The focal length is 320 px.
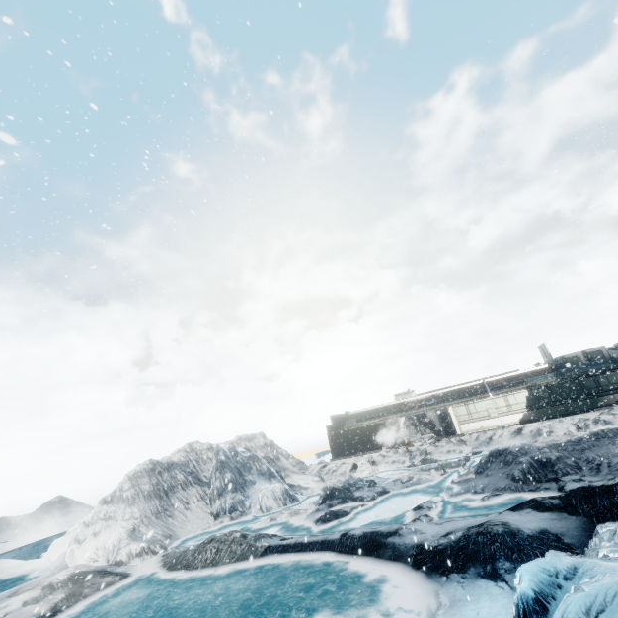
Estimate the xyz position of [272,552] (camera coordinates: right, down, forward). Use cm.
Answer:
(-158, 1074, 1375)

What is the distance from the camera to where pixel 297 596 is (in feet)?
33.6

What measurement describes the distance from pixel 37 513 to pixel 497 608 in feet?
190

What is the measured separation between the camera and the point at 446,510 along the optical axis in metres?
14.8

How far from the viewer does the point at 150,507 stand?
71.4 ft

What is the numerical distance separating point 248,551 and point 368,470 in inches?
637

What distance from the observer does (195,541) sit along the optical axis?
1936 cm

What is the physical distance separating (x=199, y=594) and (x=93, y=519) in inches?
531

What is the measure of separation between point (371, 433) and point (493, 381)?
1405 cm

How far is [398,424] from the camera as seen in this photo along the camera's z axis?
33673 millimetres

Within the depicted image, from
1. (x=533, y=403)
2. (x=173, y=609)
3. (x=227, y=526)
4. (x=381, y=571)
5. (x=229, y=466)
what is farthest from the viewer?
(x=533, y=403)

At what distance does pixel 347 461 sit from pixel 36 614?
25.1 meters

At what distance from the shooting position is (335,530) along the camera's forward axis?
1565 centimetres

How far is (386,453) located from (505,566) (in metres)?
25.4

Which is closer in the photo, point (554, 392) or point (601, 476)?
point (601, 476)

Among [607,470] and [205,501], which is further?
[205,501]

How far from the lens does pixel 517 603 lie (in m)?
6.22

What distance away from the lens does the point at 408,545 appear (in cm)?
1092

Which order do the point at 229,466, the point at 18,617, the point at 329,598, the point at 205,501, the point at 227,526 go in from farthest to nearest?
the point at 229,466, the point at 205,501, the point at 227,526, the point at 18,617, the point at 329,598

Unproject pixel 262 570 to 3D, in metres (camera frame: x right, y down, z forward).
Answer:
(-1.91, 10.70, 12.77)

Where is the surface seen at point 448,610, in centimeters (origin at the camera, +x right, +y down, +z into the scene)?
(330, 716, 738)

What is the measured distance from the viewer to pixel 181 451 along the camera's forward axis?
2984 centimetres

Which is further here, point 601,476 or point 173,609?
point 601,476
